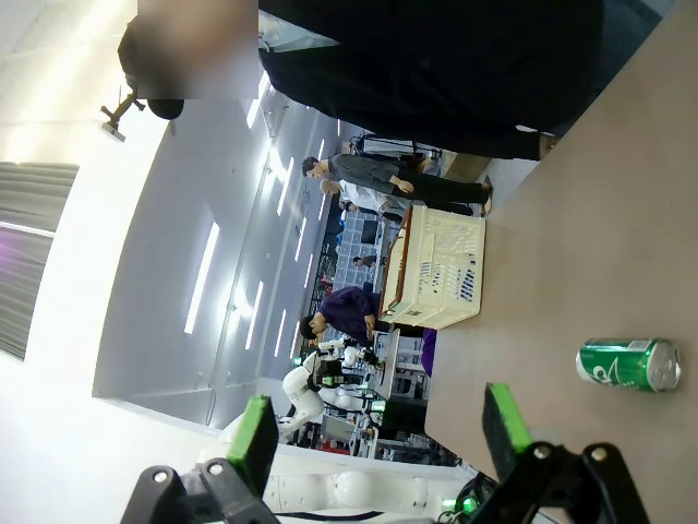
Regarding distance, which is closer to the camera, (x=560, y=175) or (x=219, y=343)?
(x=560, y=175)

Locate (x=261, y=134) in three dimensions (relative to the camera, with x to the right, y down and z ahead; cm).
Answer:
(-94.4, -138.4, 377.0)

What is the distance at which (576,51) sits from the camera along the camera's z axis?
491 mm

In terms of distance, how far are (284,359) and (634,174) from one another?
234.45 inches

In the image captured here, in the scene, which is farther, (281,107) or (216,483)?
(281,107)

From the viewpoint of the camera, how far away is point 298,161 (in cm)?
503.4

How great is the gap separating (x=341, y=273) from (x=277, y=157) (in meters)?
2.11

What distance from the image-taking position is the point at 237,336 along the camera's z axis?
4.10 meters

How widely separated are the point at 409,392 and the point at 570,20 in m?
3.60

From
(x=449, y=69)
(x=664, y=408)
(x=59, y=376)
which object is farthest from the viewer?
(x=59, y=376)

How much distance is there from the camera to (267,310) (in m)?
4.99

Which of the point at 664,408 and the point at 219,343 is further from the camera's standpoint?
the point at 219,343

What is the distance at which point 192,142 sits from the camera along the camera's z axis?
2518 millimetres

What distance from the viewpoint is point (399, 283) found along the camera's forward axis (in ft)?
3.05

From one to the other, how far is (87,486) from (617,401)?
7.837ft

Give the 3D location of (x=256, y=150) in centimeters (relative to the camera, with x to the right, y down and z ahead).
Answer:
(-96.7, -120.5, 371.9)

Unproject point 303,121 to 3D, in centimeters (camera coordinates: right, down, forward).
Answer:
(-67.1, -197.6, 494.0)

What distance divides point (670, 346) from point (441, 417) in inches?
31.80

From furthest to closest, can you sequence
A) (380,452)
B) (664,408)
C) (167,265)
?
(380,452) → (167,265) → (664,408)

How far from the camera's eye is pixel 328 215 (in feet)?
20.65

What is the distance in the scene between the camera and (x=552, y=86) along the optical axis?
21.85 inches

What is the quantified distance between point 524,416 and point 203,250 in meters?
2.91

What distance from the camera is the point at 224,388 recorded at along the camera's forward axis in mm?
3923
